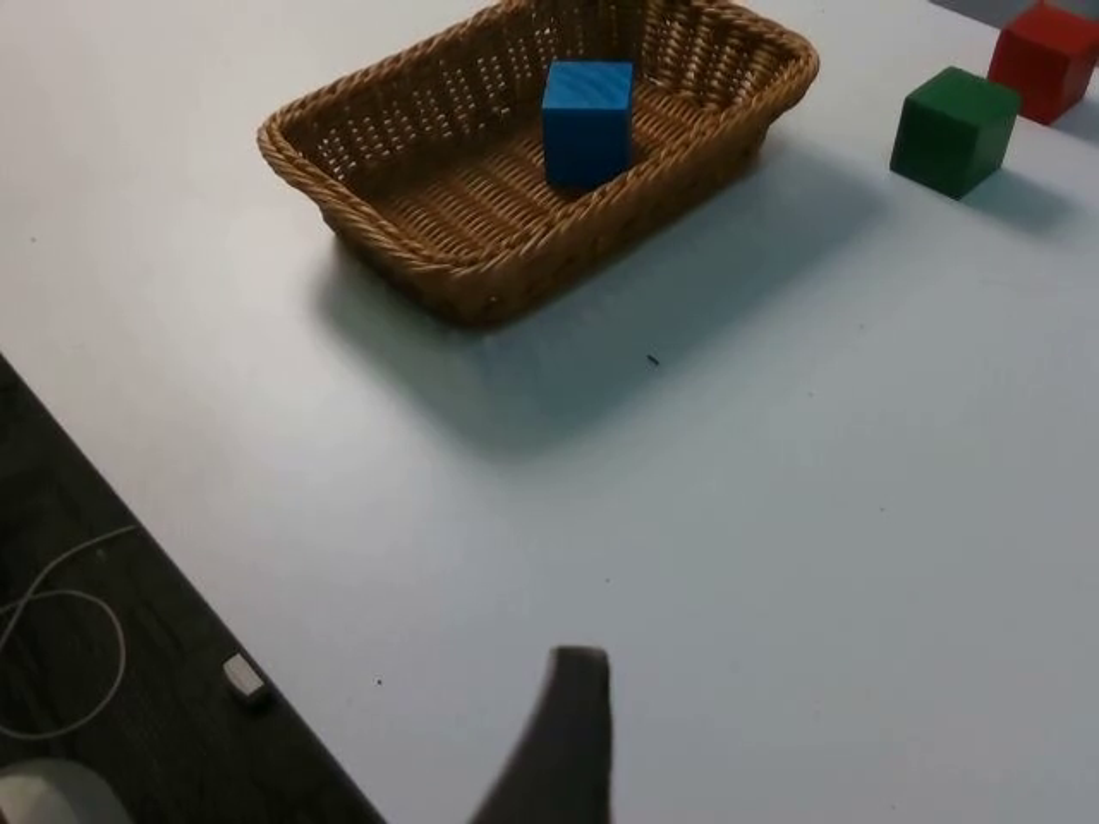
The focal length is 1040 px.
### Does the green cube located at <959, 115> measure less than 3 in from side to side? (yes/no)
yes

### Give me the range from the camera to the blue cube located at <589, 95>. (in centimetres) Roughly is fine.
60 cm

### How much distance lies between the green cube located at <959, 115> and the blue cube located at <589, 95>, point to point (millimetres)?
210 mm

